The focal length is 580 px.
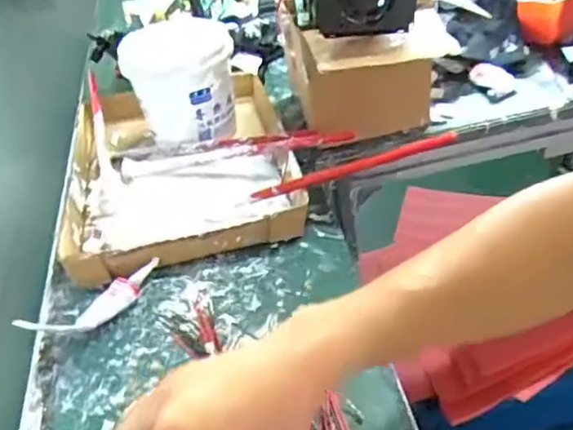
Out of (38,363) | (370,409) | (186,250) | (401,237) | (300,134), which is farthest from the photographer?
(401,237)

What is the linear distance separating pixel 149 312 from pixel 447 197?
2.460ft

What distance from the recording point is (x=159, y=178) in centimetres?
67.2

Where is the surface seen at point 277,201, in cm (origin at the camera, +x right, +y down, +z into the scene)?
(-0.9, -1.3, 60.2)

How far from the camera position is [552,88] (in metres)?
0.723

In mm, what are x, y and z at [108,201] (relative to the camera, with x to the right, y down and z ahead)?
(-190, -14, 628)

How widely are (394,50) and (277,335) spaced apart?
0.335 m

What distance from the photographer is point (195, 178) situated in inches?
26.16

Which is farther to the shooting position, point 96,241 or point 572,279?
point 96,241

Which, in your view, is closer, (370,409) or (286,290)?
(370,409)

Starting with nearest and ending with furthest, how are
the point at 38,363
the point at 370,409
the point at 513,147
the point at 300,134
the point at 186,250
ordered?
1. the point at 370,409
2. the point at 38,363
3. the point at 186,250
4. the point at 300,134
5. the point at 513,147

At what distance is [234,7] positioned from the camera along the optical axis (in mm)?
979

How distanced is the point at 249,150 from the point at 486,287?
1.107ft

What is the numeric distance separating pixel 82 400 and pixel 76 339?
59 mm

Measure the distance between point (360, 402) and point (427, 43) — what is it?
33.7cm

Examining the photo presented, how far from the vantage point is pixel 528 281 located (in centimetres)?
37.1

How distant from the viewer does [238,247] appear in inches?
21.93

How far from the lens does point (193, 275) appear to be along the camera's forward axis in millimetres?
546

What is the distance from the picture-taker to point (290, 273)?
528 millimetres

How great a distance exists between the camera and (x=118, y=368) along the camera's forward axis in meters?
0.477

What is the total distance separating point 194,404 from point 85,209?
1.318 ft

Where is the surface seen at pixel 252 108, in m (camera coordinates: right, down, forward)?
(-0.045, -0.143, 0.778)

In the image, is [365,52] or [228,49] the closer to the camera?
[365,52]
